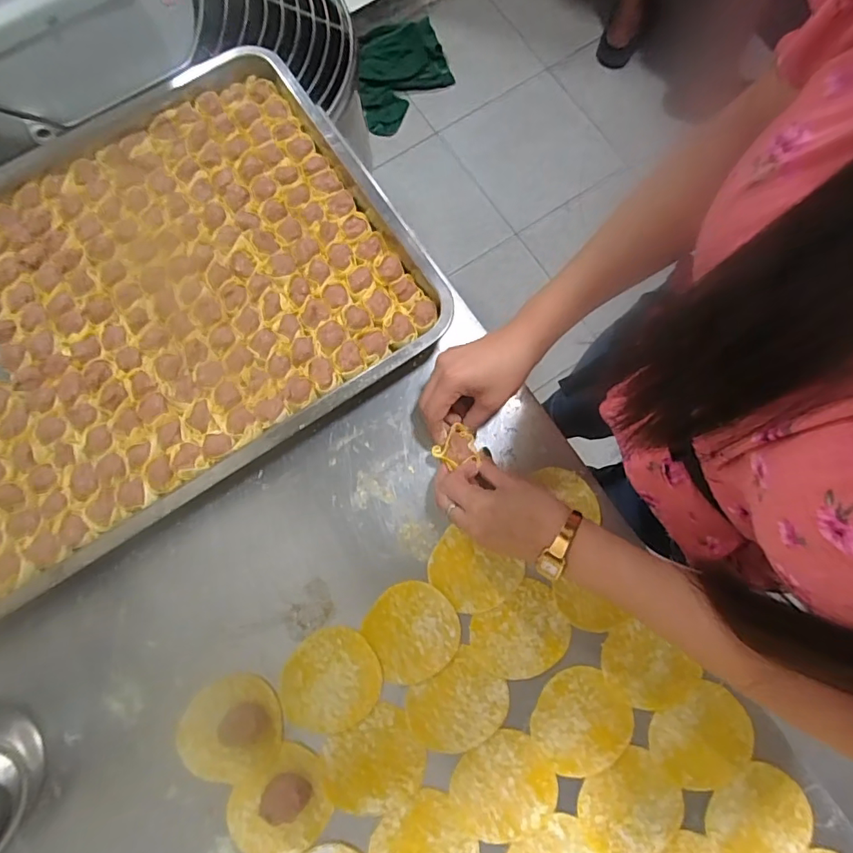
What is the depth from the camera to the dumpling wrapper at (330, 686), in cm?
44.4
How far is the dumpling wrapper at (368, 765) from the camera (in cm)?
43.2
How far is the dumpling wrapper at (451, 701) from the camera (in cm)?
44.0
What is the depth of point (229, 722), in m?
0.422
